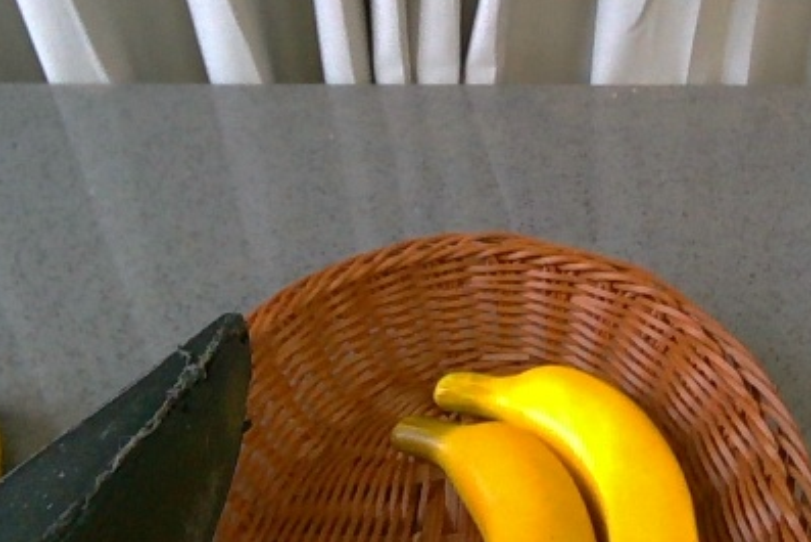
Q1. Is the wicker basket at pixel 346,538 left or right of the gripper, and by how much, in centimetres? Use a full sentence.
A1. The lateral shift required before the jaws line up with the wicker basket at pixel 346,538 is 7.6 centimetres to the left.

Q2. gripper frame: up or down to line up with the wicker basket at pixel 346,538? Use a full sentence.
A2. For pointing at the wicker basket at pixel 346,538, the required vertical shift in the gripper's own frame is down.

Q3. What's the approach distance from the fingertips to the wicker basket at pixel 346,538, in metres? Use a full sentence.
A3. The fingertips would draw level with the wicker basket at pixel 346,538 after a forward move of 0.120 metres.

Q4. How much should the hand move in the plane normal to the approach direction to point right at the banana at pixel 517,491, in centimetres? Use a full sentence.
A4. To line the gripper up with the banana at pixel 517,491 in its own frame, it should move 1.0 centimetres to the left and 17.6 centimetres down.

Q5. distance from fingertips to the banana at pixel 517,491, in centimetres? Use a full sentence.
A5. The banana at pixel 517,491 lies roughly 20.9 centimetres from the fingertips.

